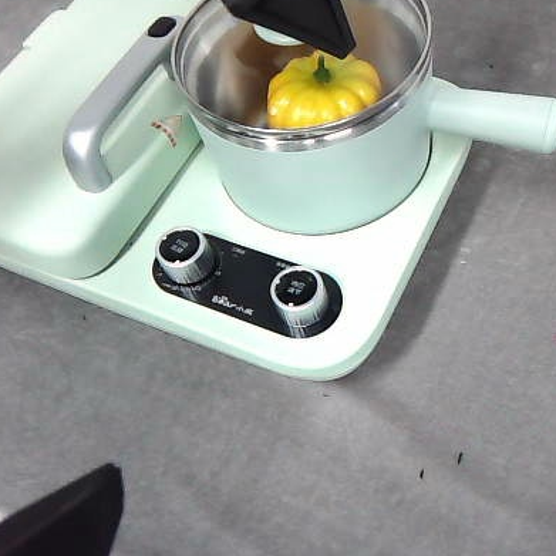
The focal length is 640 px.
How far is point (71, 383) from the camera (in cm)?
45.9
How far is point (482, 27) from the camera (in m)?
0.59
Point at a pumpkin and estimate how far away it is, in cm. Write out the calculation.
Position in the image: (322, 91)
Edges: (268, 95), (379, 80)
Span in pixels = sqrt((379 - 268)**2 + (95 - 80)**2) = 112 px
Real span ~ 7.5 cm
Depth = focal length * real span / span in pixels = 640 * 7.5 / 112 = 42.9 cm
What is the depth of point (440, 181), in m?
0.44
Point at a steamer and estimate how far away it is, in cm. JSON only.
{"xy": [319, 181], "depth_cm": 38.5}
